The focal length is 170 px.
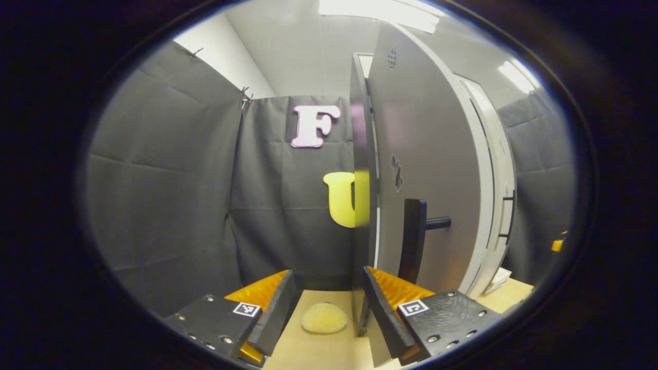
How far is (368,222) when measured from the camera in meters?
0.35

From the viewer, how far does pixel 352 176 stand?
81.1 centimetres

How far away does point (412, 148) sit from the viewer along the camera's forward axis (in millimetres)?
184

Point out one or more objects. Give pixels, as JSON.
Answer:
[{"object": "pale round coaster", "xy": [324, 317]}, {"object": "books", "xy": [498, 280]}, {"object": "wooden table", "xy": [318, 355]}]

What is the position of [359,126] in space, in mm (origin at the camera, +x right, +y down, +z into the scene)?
(87, -197, 431)

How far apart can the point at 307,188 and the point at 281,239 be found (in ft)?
1.06

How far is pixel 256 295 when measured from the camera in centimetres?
8.7

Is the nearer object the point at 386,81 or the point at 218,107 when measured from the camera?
the point at 386,81

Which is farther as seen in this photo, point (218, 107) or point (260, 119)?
point (260, 119)

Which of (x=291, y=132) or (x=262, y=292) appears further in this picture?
(x=291, y=132)

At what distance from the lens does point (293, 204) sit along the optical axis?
798 mm

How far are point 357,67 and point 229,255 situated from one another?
1014mm

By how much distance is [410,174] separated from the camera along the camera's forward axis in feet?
0.64

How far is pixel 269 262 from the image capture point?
762 millimetres

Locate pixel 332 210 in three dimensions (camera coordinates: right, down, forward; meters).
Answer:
(0.016, 0.127, 0.787)

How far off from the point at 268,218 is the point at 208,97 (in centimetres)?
80.9

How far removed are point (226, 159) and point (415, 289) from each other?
37.02 inches

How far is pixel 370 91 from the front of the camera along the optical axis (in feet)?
1.11
